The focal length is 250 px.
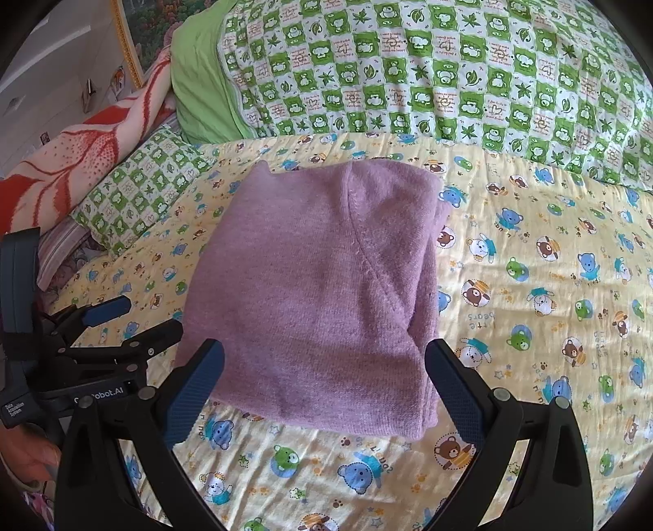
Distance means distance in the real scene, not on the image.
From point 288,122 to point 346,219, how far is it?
354mm

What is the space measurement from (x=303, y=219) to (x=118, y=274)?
44.5 cm

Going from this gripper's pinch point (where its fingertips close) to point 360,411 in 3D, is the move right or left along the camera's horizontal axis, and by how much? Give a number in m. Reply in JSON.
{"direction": "right", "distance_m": 0.021}

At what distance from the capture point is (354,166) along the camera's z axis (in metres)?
0.265

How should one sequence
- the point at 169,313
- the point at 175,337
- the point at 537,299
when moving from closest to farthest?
the point at 175,337 → the point at 537,299 → the point at 169,313

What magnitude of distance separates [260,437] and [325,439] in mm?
55

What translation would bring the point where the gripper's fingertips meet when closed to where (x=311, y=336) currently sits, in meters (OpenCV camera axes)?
(-0.010, 0.012, 0.049)

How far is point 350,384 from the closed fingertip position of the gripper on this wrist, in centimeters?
3.8

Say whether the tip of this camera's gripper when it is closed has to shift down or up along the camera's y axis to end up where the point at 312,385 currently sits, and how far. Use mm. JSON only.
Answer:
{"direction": "down", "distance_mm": 38}

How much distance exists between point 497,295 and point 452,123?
0.276 metres

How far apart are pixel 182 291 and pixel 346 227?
0.821 ft

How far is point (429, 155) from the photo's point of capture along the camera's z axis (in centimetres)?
31.8

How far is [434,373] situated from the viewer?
0.316 feet

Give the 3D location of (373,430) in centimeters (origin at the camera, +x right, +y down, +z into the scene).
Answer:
(3.1, 10.0, 13.1)

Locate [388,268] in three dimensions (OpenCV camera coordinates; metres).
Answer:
(0.051, -0.001, 0.194)

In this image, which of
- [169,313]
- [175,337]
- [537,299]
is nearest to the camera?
[175,337]

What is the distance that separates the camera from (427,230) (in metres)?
0.193

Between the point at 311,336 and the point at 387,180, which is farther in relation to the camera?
the point at 387,180

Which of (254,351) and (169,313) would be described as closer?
(254,351)

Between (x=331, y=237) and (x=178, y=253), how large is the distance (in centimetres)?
30.5

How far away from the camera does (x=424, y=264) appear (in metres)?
0.188

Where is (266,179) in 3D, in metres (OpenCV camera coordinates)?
(-0.076, -0.118, 0.312)

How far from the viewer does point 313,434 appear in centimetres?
17.2

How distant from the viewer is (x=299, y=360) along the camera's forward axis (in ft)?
0.527

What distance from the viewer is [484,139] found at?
11.81 inches

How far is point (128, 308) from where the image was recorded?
0.200 m
